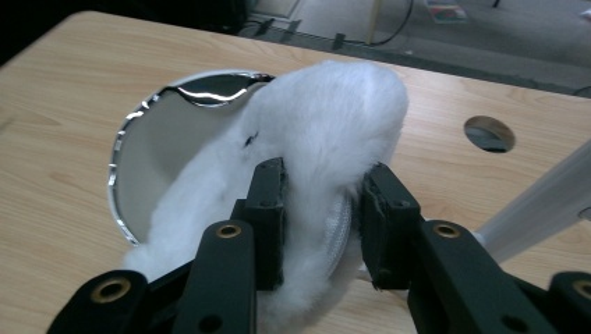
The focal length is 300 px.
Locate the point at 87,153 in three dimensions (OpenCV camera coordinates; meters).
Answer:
(-0.198, -0.012, 0.287)

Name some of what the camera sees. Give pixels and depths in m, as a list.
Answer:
- white fluffy cloth (328, 131): 0.098 m

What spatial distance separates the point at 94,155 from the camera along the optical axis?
0.936 ft

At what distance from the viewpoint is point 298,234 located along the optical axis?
0.09 meters

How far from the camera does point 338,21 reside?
1537 mm

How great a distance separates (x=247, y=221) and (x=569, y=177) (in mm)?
109

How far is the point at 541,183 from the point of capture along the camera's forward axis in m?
0.11

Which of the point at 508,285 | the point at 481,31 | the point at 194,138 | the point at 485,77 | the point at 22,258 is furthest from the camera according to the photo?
the point at 481,31

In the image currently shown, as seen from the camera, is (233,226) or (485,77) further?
(485,77)

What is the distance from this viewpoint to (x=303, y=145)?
0.10 m

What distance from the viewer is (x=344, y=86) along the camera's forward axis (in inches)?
4.04

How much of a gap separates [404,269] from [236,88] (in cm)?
12.7

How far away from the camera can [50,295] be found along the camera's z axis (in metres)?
0.21

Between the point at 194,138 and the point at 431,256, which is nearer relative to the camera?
the point at 431,256

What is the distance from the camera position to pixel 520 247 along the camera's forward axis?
5.17 inches

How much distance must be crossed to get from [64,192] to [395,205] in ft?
0.97

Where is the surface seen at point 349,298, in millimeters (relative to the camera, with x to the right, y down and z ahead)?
(38, 94, 214)

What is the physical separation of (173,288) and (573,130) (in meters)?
0.40
